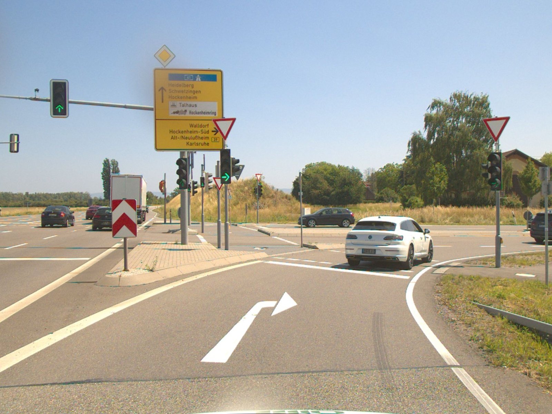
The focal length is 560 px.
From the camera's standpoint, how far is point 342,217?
136ft

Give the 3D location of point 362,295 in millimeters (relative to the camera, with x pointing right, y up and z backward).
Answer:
(1571, -1545, -10194)

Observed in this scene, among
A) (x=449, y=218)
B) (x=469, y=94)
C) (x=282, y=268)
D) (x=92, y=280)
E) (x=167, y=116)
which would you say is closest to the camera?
(x=92, y=280)

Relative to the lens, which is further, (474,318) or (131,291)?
(131,291)

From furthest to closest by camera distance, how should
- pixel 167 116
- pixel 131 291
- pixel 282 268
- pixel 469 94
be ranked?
pixel 469 94 > pixel 167 116 > pixel 282 268 > pixel 131 291

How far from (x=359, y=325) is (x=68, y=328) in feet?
12.2

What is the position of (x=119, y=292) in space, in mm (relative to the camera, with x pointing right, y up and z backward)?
(-2925, -1514, -10369)

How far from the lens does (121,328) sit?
276 inches

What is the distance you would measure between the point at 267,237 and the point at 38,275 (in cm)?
1818

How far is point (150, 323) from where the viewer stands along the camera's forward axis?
24.0 feet

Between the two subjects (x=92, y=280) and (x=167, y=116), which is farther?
(x=167, y=116)

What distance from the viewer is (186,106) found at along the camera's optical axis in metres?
21.3

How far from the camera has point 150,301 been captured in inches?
360

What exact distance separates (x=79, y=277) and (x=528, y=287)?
32.0ft

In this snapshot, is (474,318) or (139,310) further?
(139,310)

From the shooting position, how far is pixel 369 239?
1496 cm

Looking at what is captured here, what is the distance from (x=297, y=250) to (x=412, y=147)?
60668 mm

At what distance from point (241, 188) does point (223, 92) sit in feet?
178

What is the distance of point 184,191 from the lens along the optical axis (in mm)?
47414

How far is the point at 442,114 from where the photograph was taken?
74190 millimetres

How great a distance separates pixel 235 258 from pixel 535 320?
9.57 meters

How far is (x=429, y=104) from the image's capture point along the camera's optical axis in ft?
256

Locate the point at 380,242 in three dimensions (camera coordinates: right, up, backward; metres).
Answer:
(2.77, -0.91, -14.85)
